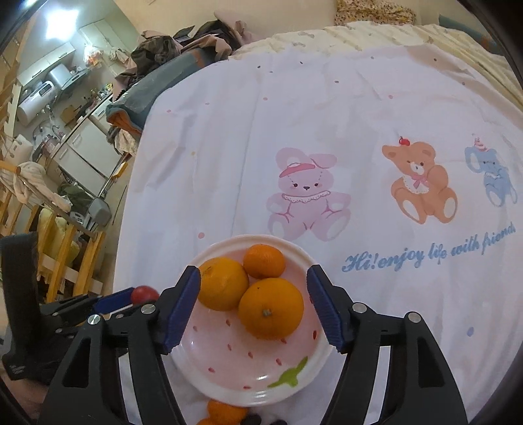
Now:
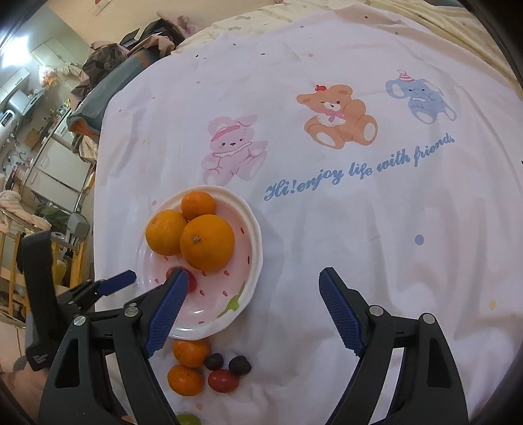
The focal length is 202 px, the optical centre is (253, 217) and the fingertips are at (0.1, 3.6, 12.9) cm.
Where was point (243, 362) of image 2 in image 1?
out of view
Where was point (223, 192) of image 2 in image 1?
[296, 251]
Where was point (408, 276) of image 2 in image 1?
[453, 364]
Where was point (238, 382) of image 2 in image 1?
out of view
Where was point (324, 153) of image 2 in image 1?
[408, 227]
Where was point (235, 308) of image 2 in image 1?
[292, 383]
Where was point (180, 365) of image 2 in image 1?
[211, 420]
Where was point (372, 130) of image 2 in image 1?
[452, 207]
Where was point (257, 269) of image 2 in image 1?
[327, 350]
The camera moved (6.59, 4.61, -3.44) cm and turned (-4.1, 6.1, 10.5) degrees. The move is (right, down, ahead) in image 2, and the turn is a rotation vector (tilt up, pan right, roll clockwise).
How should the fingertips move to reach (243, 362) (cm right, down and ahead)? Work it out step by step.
Same point in image 1: out of view, so can't triangulate
Depth ≈ 16.8 cm
Right of the camera ≈ -1.0 cm
Down from the camera ≈ 14.9 cm
Offset = (right, down, depth) − fingertips = (-1.0, 14.9, 16.8) − (0.1, 3.6, 12.9) = (-1.1, 11.3, 3.9) cm
Would closing now pinch that exact spot? no
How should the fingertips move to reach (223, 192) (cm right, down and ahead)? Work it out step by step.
Same point in image 1: (296, 251)
Lens distortion: small
With the camera's turn undone = (296, 251) rotated by (4.1, -6.1, -10.5) degrees = (278, 230)
Disparity in x = 278 − 223 = 55 px
Pixels from centre = 278 − 253 = 25 px
Depth = (focal length × move right − pixels from centre × move ahead) ÷ disparity = (202 × 6.59 − 25 × (-3.44)) ÷ 55 = (1331.18 − (-86)) ÷ 55 = 1417.18 ÷ 55 = 25.8 cm
Right of the camera = (x − centre x) × depth ÷ focal length = (223 − 253) × 25.8 ÷ 202 = -3.8 cm
Down from the camera = (y − centre y) × depth ÷ focal length = (192 − 217) × 25.8 ÷ 202 = -3.2 cm
Offset = (right, down, depth) − fingertips = (-3.8, -3.2, 25.8) − (0.1, 3.6, 12.9) = (-3.9, -6.8, 12.9) cm
Would closing now pinch that exact spot? no
